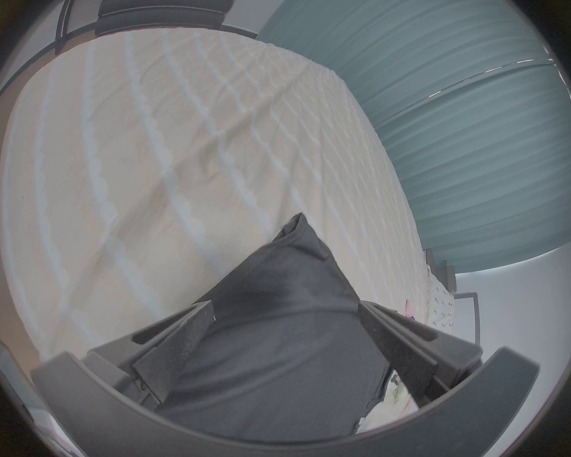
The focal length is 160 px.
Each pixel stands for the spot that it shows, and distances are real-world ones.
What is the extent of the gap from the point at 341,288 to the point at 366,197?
29.1 centimetres

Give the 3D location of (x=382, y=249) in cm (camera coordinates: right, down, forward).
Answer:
(29.2, 6.3, 43.1)

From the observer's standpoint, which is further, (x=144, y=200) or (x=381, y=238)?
(x=381, y=238)

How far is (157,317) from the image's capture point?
111 millimetres

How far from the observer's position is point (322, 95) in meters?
0.454

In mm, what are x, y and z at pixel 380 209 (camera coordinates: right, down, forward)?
(323, -64, 489)

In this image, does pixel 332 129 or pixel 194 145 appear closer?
pixel 194 145

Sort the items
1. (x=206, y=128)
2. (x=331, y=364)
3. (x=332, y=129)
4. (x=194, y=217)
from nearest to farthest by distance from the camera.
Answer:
(x=194, y=217) < (x=206, y=128) < (x=331, y=364) < (x=332, y=129)

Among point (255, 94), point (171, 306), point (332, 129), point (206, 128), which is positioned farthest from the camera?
point (332, 129)

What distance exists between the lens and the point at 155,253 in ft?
0.406

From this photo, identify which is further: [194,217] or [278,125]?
[278,125]

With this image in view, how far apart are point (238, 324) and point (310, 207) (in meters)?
0.201

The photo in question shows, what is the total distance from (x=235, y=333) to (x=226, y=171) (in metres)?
0.189

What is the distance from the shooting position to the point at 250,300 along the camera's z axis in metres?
0.166

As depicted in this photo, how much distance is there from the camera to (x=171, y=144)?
0.146 metres

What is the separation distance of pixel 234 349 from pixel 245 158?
0.775 feet

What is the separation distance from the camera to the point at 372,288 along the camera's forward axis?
350 mm

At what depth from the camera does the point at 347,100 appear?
0.653 m

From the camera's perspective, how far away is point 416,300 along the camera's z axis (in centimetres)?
64.5

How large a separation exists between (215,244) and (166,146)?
0.424ft

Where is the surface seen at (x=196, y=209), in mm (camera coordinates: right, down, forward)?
(-95, -20, 156)

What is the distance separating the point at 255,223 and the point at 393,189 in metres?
0.793

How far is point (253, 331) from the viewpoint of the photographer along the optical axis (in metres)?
0.159
